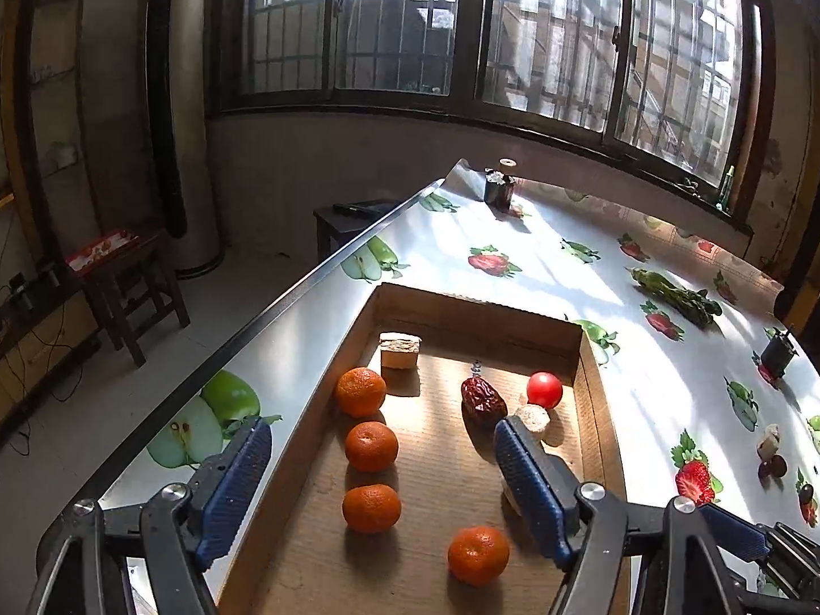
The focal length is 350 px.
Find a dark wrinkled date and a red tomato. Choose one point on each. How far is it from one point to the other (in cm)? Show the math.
Dark wrinkled date: pixel (484, 405), depth ≈ 23.2 cm
Red tomato: pixel (544, 388), depth ≈ 24.4 cm
Gap across the image ≈ 5.3 cm
Depth gap = 24.4 − 23.2 = 1.2 cm
Total distance = √(gap across the image² + depth gap²) = √(5.3² + 1.2²) = 5.4 cm
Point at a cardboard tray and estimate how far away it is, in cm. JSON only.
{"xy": [317, 600], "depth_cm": 14.4}
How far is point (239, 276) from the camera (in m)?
1.75
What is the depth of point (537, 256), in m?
0.48
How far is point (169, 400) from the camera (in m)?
0.23
